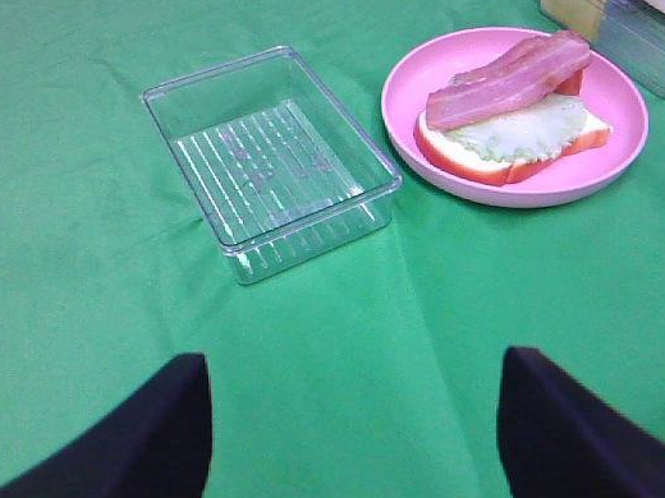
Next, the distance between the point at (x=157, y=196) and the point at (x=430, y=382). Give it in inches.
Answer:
10.1 in
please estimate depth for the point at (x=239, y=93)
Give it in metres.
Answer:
0.544 m
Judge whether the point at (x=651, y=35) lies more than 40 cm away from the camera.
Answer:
yes
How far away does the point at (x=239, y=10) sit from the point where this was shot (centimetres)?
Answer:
66.6 cm
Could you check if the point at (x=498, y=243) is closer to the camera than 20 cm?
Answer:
no
